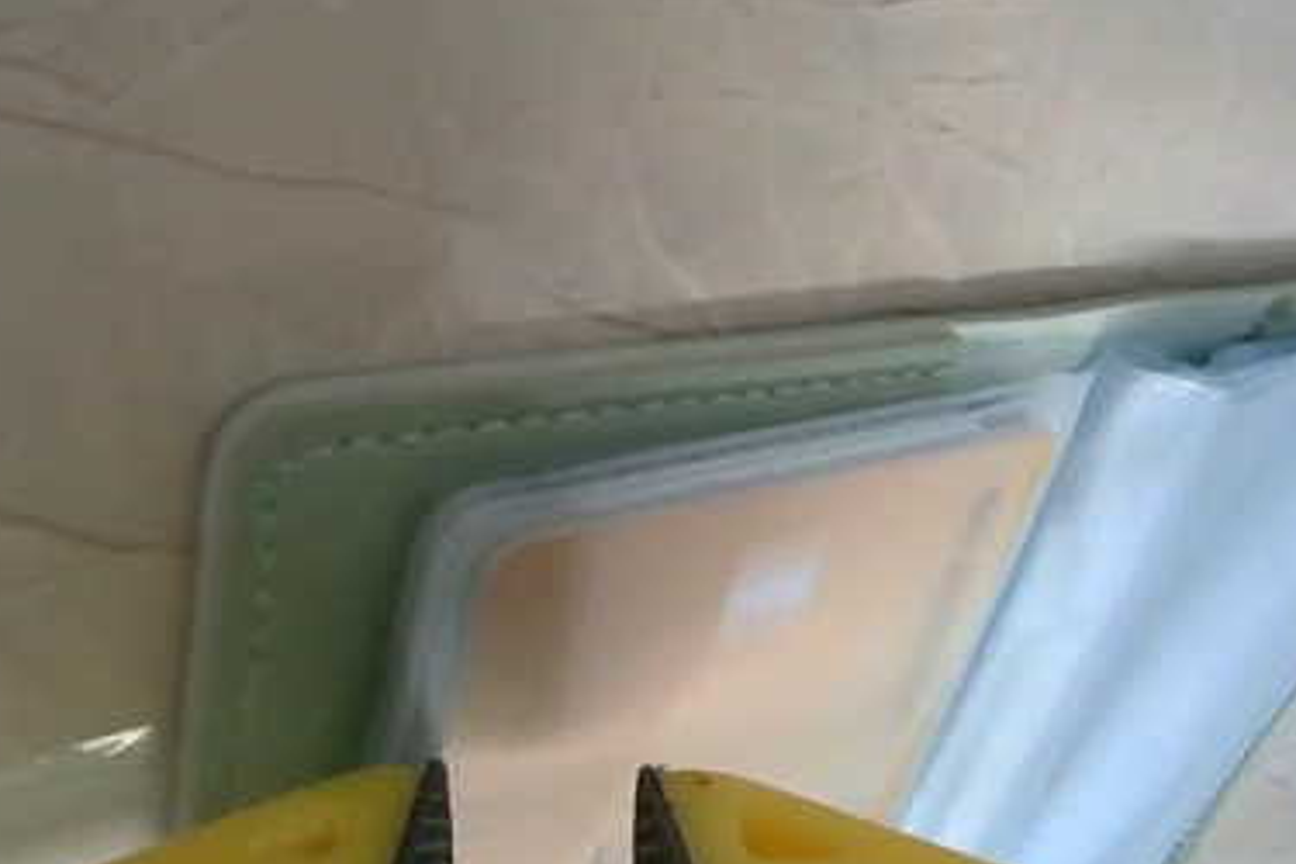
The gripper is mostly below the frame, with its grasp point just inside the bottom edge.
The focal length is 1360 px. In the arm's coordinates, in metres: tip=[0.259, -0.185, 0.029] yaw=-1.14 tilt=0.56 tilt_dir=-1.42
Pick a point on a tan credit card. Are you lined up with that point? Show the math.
Tan credit card: pixel (779, 592)
Spot straight below the gripper: (488, 758)
Error right in the picture ≈ 0.026 m
Error up in the picture ≈ 0.004 m
Picture right, in the arm's axes = (cos(yaw), sin(yaw)) = (cos(-1.14), sin(-1.14)) = (0.418, -0.909)
Picture up, in the arm's axes = (-sin(yaw), cos(yaw)) = (0.909, 0.418)
Move = error right × picture right + error up × picture up = 0.026 × (0.418, -0.909) + 0.004 × (0.909, 0.418) = (0.015, -0.022) m
New position = tip + move = (0.259, -0.185) + (0.015, -0.022) = (0.274, -0.207) m
Length of the move = √(0.015² + (-0.022)²) = 0.027 m
Lined up (within 0.02 m)? 0.027 ≥ 0.02, so no
